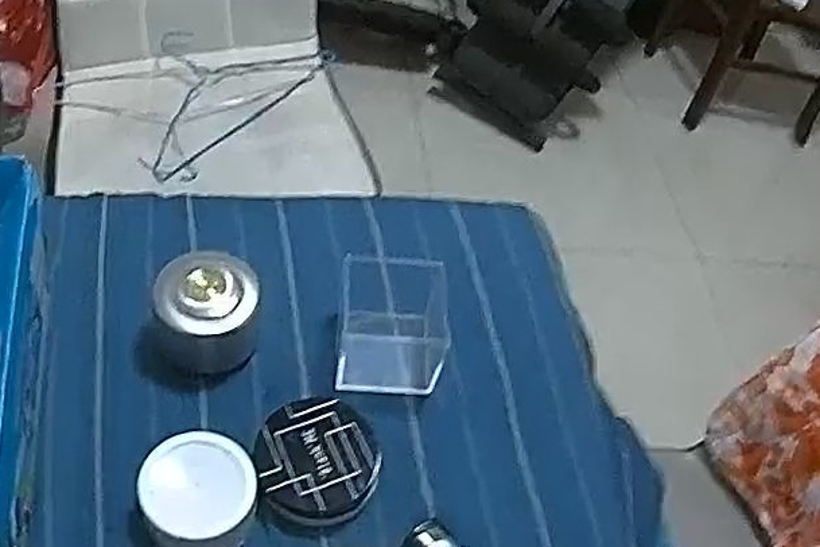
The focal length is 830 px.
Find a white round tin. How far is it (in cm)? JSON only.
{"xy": [197, 496], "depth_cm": 45.4}
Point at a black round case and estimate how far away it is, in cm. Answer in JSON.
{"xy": [321, 466], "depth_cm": 48.2}
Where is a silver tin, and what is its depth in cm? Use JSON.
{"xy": [203, 311], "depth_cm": 50.7}
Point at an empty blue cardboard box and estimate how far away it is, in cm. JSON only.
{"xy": [8, 332], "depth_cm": 40.7}
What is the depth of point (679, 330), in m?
1.56
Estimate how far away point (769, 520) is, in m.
0.82
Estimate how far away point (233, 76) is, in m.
1.17
